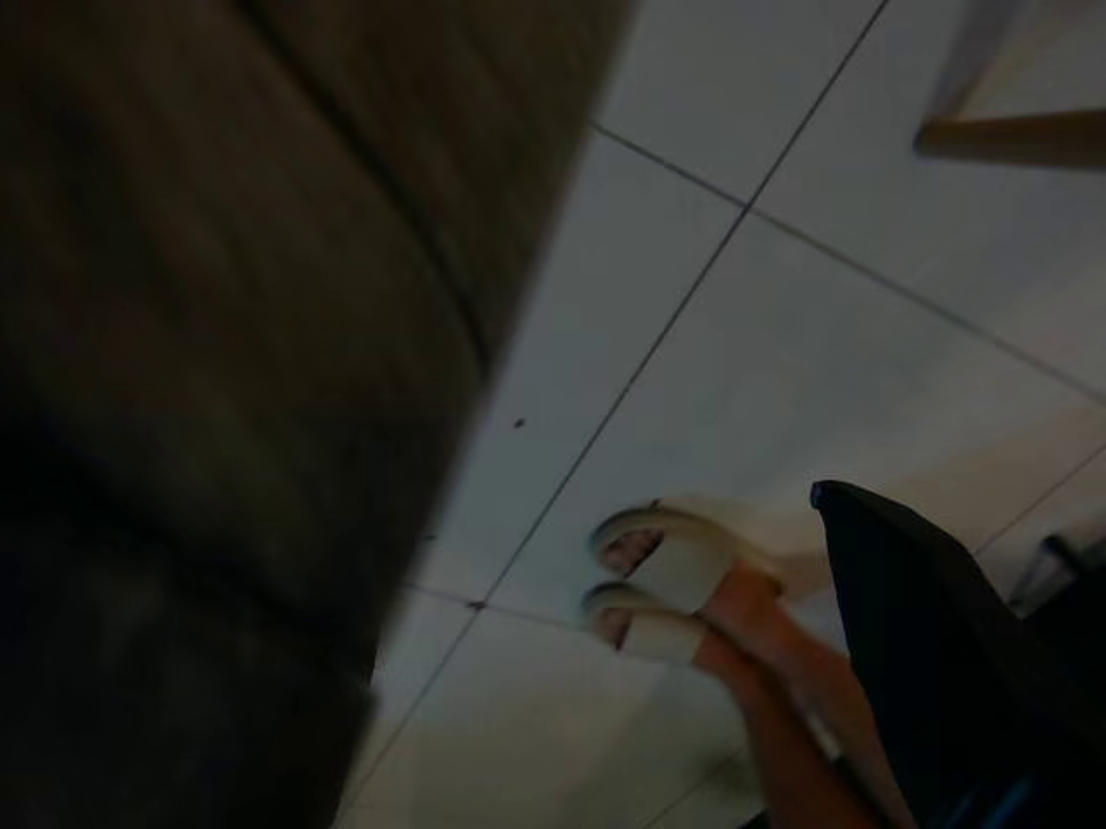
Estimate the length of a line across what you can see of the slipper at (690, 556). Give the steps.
Physical size ≈ 11.2 cm
Opposite edges: (663, 604), (711, 522)
Size in pixels = sqrt((711 - 663)^2 + (604 - 522)^2) = 95 px
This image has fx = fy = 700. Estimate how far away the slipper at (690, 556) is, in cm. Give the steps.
Depth = focal length * physical size / size in pixels = 700 * 11.2 / 95 = 82.5 cm
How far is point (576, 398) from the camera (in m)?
0.66
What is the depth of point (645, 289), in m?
0.59
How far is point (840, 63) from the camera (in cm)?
51.6
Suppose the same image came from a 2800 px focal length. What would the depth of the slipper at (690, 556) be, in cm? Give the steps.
Depth = focal length * physical size / size in pixels = 2800 * 11.2 / 95 = 330.1 cm
